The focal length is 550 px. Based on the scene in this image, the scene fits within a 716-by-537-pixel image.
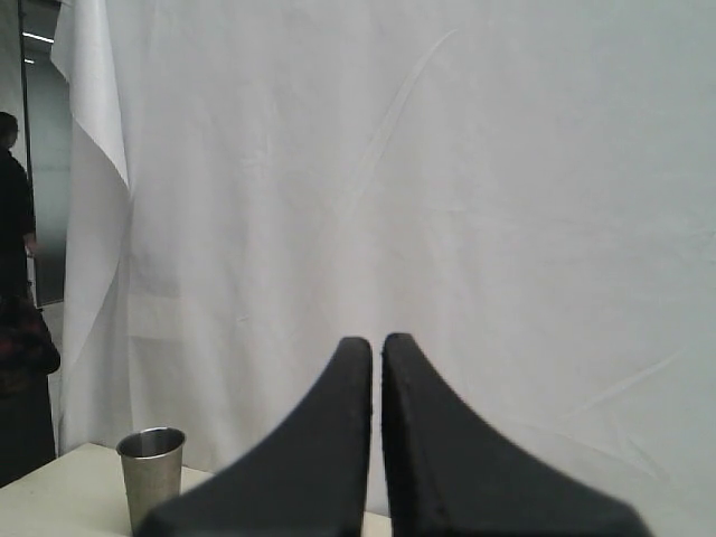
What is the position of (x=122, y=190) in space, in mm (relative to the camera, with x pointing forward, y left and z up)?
(946, 400, 95)

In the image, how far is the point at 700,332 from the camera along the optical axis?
647mm

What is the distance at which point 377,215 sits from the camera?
777 mm

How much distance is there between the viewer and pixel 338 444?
0.240 feet

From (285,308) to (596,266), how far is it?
1.449 feet

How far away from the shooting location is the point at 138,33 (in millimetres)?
899

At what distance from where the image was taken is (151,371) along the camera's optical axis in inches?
37.78

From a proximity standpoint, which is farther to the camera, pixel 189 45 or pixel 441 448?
pixel 189 45

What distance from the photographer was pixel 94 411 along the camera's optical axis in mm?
1028

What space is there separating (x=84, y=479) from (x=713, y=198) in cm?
99.4

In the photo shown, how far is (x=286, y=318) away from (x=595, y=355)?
43.5 centimetres

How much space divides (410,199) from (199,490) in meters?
0.709

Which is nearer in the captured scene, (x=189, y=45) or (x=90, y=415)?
(x=189, y=45)

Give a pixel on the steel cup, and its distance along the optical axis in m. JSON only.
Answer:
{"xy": [151, 476], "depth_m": 0.748}

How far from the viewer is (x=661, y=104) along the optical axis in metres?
0.640

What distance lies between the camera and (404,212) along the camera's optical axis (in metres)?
0.763

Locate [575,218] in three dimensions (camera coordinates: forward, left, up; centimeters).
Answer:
(68.5, -27.0, 3.5)

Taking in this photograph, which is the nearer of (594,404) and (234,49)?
(594,404)
